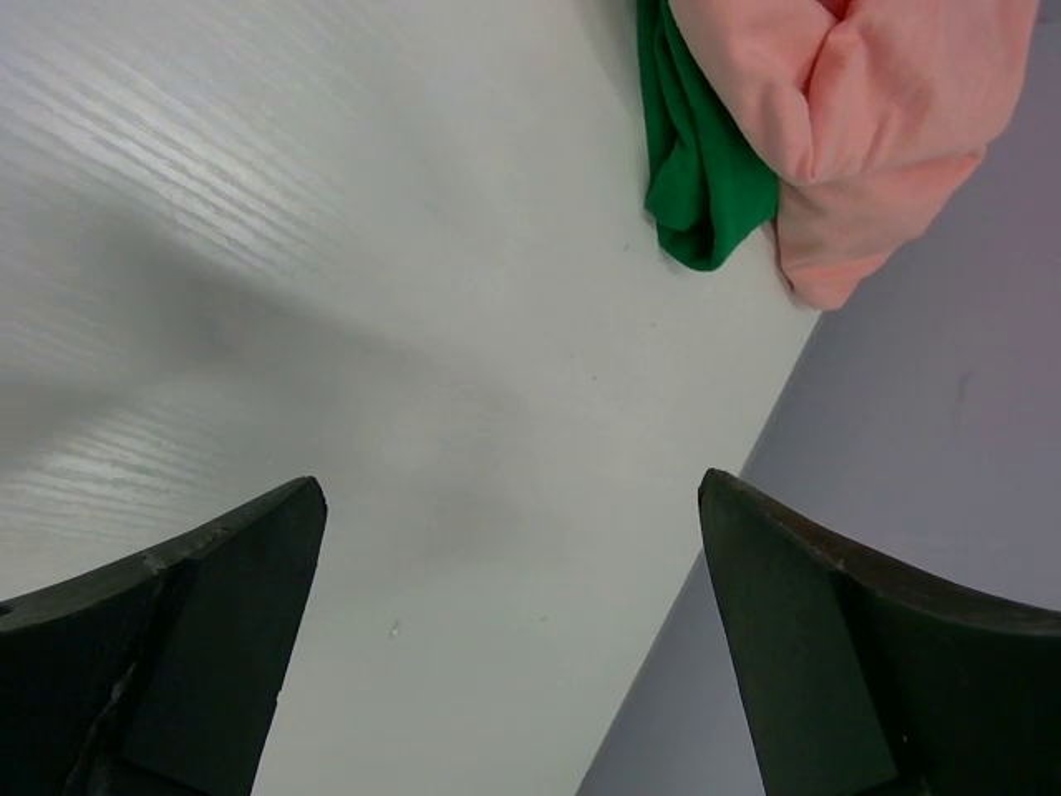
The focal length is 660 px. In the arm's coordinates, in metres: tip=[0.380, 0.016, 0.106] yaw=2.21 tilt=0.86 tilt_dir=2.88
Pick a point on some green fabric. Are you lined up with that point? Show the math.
Green fabric: at (713, 191)
Where the gripper would land if it went straight down: (348, 398)
Gap right in the picture ≈ 0.137 m
Gap up in the picture ≈ 0.055 m
Picture right, in the arm's axes = (cos(yaw), sin(yaw)) = (cos(2.21), sin(2.21)) = (-0.597, 0.803)
Picture up, in the arm's axes = (-sin(yaw), cos(yaw)) = (-0.803, -0.597)
Move = gap right × picture right + gap up × picture up = 0.137 × (-0.597, 0.803) + 0.055 × (-0.803, -0.597) = (-0.126, 0.077) m
Target = tip + move = (0.380, 0.016) + (-0.126, 0.077) = (0.254, 0.093) m
Length of the move = √((-0.126)² + 0.077²) = 0.148 m
Lined up (within 0.02 m)? 0.148 ≥ 0.02, so no
